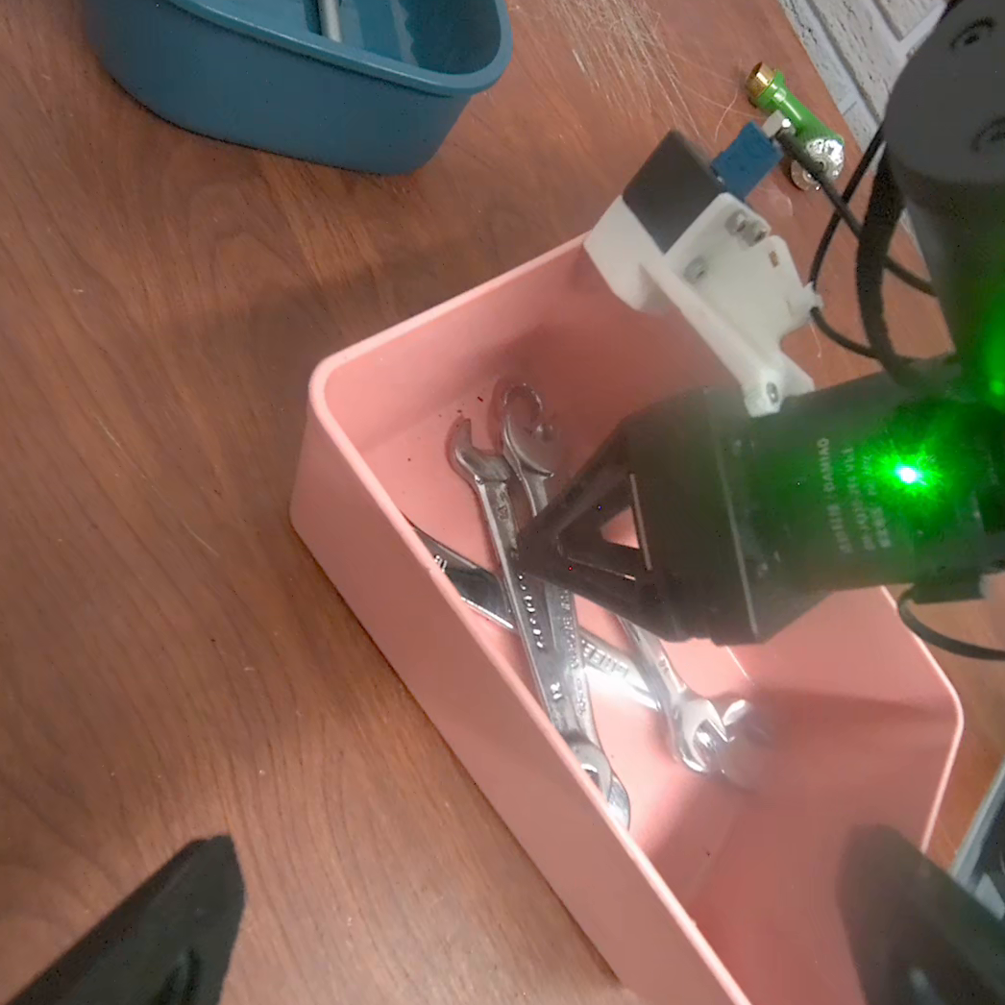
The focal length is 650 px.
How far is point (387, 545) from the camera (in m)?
0.175
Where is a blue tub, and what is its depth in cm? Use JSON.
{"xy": [225, 63], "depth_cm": 22.7}
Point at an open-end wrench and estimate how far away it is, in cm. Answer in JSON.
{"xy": [557, 672], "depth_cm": 25.6}
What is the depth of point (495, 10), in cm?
27.9
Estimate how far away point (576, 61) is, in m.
0.409
